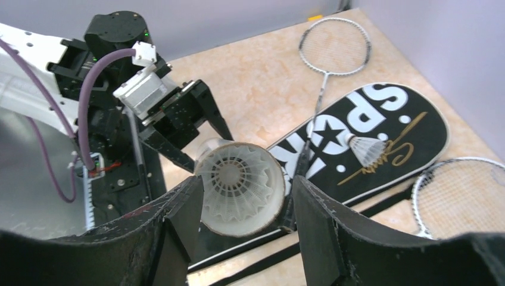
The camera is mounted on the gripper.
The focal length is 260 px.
**If this photo were mirrored left-to-right, would the racket handle near <288, 223> then appear to the right of the white shuttlecock near <367, 147>?**
Yes.

**If the gripper's shell got scuffed by the racket handle near <288, 223>, which side, left or right in the camera's view, would the scuff least likely be on?**
Left.

